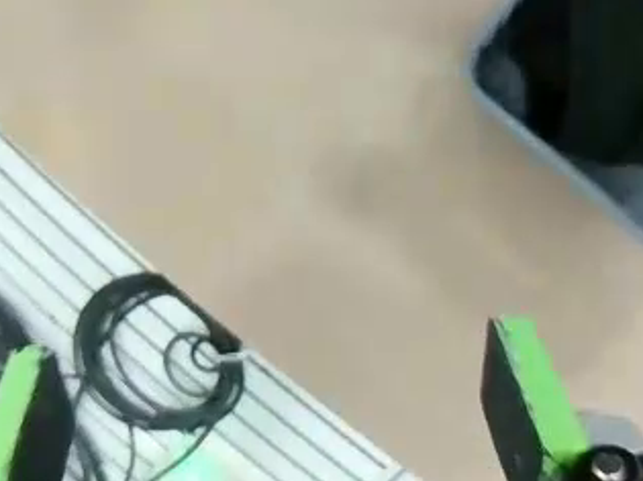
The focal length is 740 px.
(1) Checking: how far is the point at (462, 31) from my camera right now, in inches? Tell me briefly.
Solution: Approximately 20 inches.
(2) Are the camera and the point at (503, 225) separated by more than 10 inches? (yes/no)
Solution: yes
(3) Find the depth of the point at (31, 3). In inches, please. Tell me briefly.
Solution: Close to 22 inches.
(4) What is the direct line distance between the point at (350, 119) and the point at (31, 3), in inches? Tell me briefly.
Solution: I get 11 inches.
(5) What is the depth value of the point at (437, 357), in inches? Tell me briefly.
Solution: Around 22 inches.
